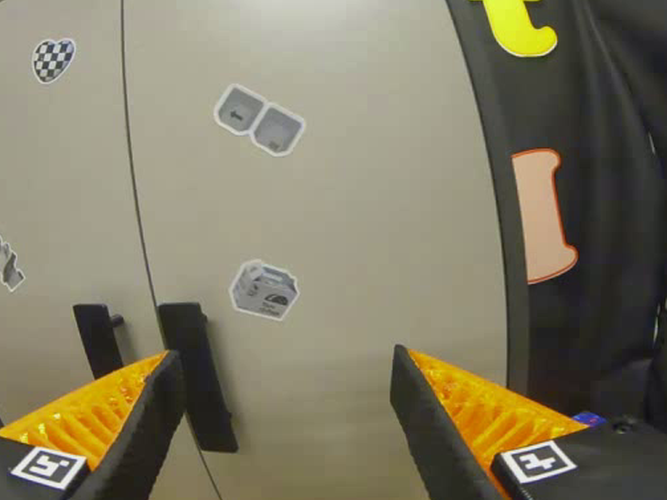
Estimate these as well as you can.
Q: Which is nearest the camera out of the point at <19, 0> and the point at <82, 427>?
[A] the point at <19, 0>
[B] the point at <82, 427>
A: B
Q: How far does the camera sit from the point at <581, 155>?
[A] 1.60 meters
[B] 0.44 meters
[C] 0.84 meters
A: C
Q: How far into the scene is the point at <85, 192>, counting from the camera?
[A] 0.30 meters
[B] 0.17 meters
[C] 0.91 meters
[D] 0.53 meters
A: A
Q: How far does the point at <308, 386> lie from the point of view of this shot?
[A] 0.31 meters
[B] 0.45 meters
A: A
